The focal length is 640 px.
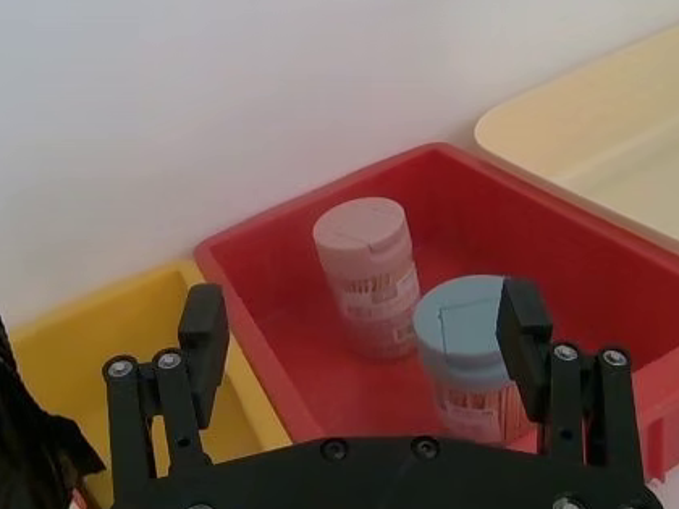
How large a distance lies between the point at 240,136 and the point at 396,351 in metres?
0.16

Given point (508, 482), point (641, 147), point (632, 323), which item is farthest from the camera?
point (641, 147)

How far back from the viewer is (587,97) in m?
0.49

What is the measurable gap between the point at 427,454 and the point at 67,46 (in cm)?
30.0

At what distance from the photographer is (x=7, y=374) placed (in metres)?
0.19

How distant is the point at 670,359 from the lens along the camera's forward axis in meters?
0.24

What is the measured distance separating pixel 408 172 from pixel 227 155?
0.424 ft

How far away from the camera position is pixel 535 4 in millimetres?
453

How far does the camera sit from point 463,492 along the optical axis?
107 millimetres

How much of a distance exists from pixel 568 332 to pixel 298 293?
177 millimetres

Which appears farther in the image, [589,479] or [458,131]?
[458,131]

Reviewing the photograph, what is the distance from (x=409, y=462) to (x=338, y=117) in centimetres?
32.9

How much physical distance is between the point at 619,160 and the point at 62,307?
432mm

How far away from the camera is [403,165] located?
1.450ft

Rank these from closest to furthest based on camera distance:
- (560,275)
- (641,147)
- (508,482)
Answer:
(508,482) → (560,275) → (641,147)

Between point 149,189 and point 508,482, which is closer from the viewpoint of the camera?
point 508,482

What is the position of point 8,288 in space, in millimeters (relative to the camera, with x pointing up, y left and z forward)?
(-20, 190, 366)

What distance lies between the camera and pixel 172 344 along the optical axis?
0.40m

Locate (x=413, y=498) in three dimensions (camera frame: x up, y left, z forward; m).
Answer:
(-0.041, -0.012, 0.106)

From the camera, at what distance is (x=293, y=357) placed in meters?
0.40

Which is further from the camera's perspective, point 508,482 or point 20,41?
point 20,41

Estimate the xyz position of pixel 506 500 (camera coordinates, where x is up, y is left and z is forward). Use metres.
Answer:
(-0.041, -0.028, 0.105)

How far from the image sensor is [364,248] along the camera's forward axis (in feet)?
1.10
